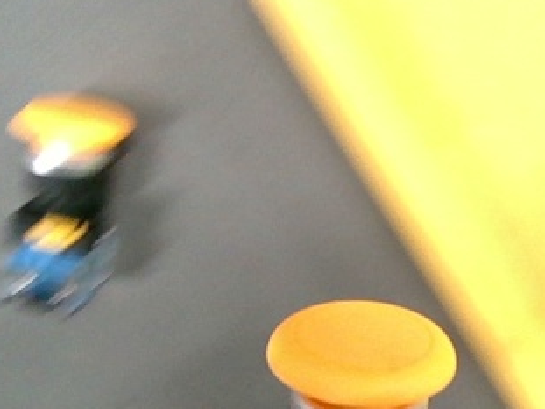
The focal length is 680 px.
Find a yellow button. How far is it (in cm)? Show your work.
Position in the image: (361, 358)
Opposite edges: (268, 358), (454, 358)
Size in the image = 454 - 268 = 186 px
Actual size ~ 3.8 cm
Distance from the camera = focal length * actual size / size in the image = 680 * 3.8 / 186 = 13.9 cm
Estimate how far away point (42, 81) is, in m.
0.27
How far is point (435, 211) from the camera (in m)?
0.26
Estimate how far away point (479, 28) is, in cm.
26.4
